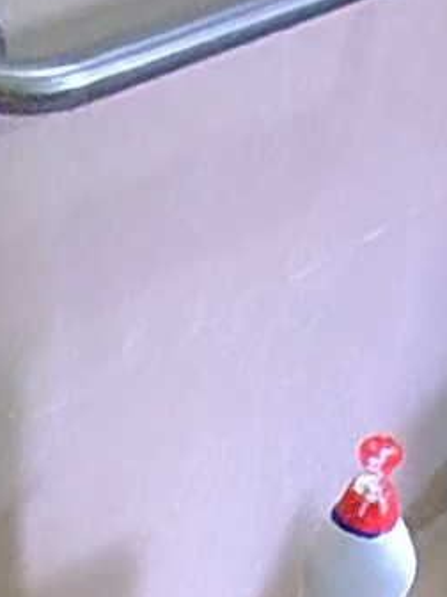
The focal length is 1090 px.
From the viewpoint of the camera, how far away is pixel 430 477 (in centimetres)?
160.1

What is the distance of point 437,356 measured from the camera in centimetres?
146.8

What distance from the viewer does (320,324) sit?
1.43 meters

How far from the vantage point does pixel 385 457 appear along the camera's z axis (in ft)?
2.11

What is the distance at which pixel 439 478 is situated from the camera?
5.229ft

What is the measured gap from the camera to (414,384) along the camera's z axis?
1.51m

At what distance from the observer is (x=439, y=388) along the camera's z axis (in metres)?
1.50

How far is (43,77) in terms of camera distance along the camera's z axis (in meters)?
0.60

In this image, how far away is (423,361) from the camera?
147.3 cm
